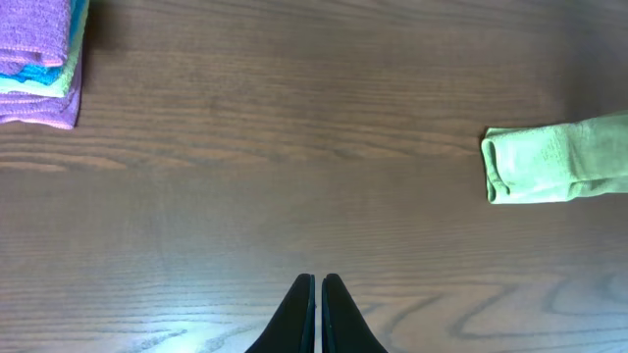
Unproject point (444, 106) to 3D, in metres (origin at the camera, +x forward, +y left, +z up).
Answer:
(0.445, -0.180, 0.099)

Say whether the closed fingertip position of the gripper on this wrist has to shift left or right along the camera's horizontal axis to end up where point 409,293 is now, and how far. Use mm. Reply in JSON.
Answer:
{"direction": "right", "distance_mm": 117}

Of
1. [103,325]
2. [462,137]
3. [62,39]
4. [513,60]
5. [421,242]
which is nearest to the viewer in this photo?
[62,39]

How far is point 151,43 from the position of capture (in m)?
0.380

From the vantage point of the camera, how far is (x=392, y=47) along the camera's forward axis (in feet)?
1.448

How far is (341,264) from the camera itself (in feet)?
1.269

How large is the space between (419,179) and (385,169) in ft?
0.163

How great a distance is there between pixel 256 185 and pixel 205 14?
226 mm

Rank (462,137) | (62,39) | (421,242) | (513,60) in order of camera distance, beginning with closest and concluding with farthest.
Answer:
(62,39) → (421,242) → (462,137) → (513,60)

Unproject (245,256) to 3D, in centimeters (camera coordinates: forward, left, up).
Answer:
(36.7, 8.2, -9.1)

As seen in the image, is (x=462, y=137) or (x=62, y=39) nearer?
(x=62, y=39)

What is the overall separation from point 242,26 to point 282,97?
0.343 ft

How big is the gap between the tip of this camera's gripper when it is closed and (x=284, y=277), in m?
0.291

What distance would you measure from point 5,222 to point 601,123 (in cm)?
76.1

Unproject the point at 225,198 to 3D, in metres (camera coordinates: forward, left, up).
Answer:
(0.372, 0.106, -0.025)

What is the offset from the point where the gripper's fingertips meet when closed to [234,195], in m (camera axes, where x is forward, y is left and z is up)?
(0.279, 0.096, 0.012)

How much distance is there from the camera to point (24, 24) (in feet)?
0.881

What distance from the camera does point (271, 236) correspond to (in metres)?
0.375

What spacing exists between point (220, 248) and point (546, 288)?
439 mm

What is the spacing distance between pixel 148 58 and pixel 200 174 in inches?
6.03

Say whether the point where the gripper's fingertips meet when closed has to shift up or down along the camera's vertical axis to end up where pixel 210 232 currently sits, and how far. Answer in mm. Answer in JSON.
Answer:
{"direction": "down", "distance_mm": 30}

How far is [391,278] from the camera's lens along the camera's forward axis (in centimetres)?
39.6

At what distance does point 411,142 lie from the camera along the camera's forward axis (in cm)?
42.7

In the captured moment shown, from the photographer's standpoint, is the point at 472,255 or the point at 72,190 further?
the point at 472,255

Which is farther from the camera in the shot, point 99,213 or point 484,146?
point 484,146

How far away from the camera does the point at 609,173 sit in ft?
1.442

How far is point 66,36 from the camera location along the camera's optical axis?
0.927ft
